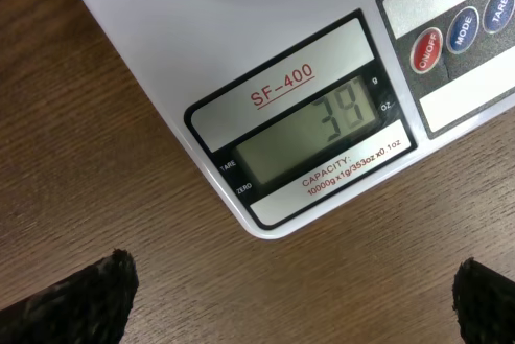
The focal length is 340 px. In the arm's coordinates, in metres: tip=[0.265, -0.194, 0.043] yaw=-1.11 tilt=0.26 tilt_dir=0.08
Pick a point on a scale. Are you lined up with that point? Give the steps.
Scale: pixel (318, 72)
Going straight down, the gripper lands at: (289, 222)
Error right in the picture ≈ 0.009 m
Error up in the picture ≈ 0.056 m
Picture right, in the arm's axes = (cos(yaw), sin(yaw)) = (cos(-1.11), sin(-1.11)) = (0.445, -0.896)
Picture up, in the arm's axes = (-sin(yaw), cos(yaw)) = (0.896, 0.445)
Move = error right × picture right + error up × picture up = 0.009 × (0.445, -0.896) + 0.056 × (0.896, 0.445) = (0.054, 0.017) m
Goal = tip + move = (0.265, -0.194) + (0.054, 0.017) = (0.319, -0.177) m
Distance to move = √(0.054² + 0.017²) = 0.057 m
Lined up (within 0.02 m)? 0.057 ≥ 0.02, so no
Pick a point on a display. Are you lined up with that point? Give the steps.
Display: pixel (338, 114)
Going straight down, the gripper lands at: (289, 222)
Error right in the picture ≈ 0.017 m
Error up in the picture ≈ 0.042 m
Picture right, in the arm's axes = (cos(yaw), sin(yaw)) = (cos(-1.11), sin(-1.11)) = (0.445, -0.896)
Picture up, in the arm's axes = (-sin(yaw), cos(yaw)) = (0.896, 0.445)
Move = error right × picture right + error up × picture up = 0.017 × (0.445, -0.896) + 0.042 × (0.896, 0.445) = (0.045, 0.003) m
Goal = tip + move = (0.265, -0.194) + (0.045, 0.003) = (0.310, -0.191) m
Distance to move = √(0.045² + 0.003²) = 0.045 m
Lined up (within 0.02 m)? 0.045 ≥ 0.02, so no
